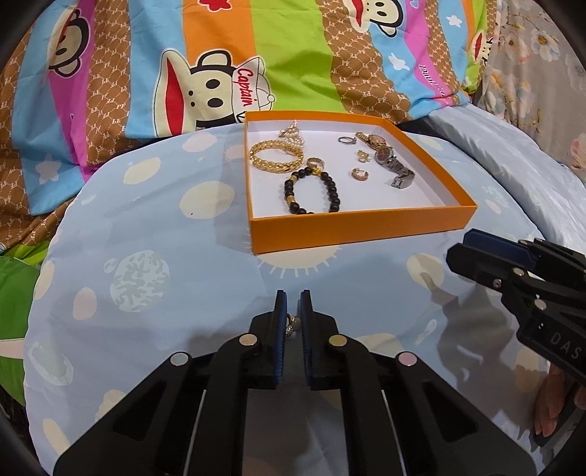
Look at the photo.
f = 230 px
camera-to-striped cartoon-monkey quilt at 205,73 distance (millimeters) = 278
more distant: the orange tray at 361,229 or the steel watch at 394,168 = steel watch
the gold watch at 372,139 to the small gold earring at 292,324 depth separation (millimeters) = 146
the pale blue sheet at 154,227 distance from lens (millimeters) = 162
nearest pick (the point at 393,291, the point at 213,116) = point at 393,291
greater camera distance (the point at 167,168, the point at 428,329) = point at 167,168
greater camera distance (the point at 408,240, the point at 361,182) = point at 361,182
